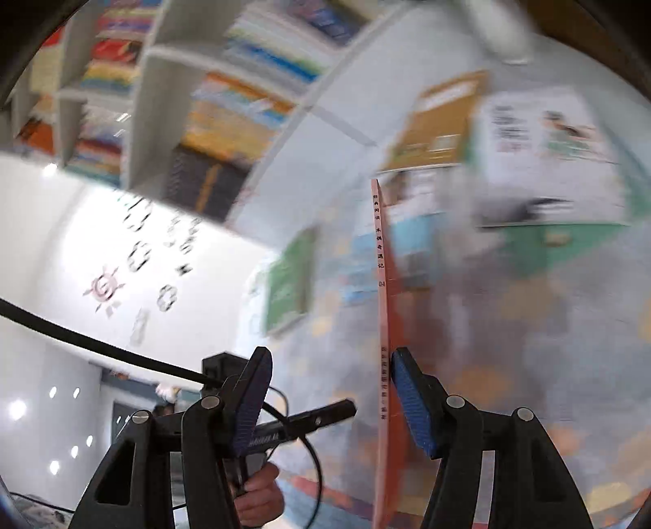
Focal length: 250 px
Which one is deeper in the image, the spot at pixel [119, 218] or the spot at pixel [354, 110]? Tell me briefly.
Looks like the spot at pixel [119, 218].
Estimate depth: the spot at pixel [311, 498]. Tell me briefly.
About 281 mm from the camera.
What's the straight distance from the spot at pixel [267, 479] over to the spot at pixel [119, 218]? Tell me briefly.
Around 2041 mm.
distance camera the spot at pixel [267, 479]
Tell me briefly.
Roughly 203 mm from the viewpoint.
